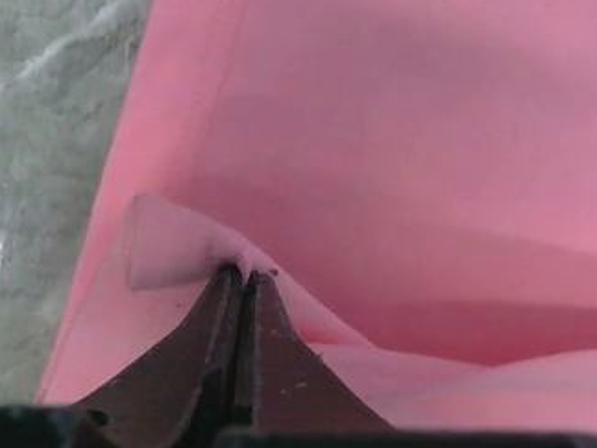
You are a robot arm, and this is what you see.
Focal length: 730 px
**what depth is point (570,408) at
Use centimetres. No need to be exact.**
25

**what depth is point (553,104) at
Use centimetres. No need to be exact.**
22

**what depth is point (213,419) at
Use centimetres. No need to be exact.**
8

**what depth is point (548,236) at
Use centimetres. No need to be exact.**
23

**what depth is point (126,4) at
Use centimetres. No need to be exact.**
18

